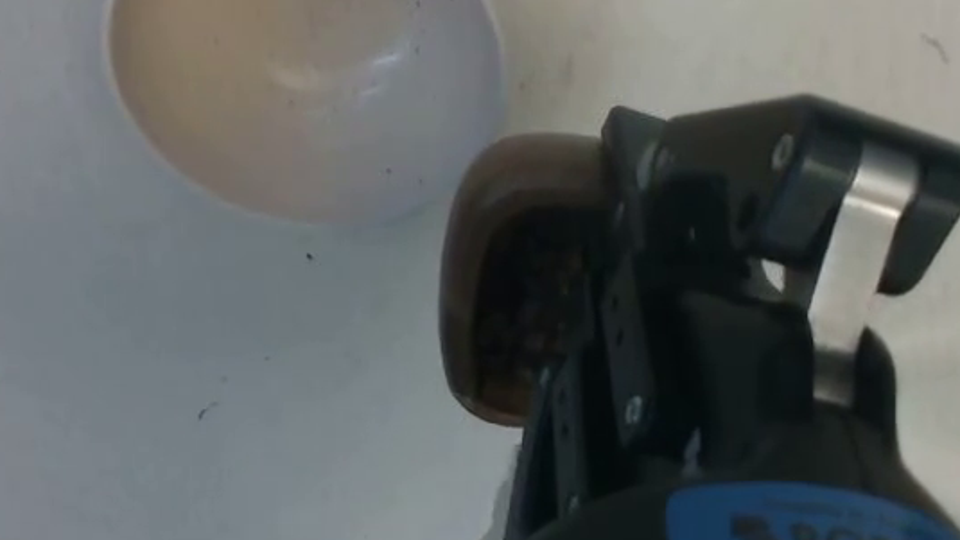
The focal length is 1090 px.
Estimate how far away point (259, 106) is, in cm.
37.6
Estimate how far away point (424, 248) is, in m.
0.452
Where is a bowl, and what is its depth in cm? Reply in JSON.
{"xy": [304, 43], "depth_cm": 37.3}
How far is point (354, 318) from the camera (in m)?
0.479
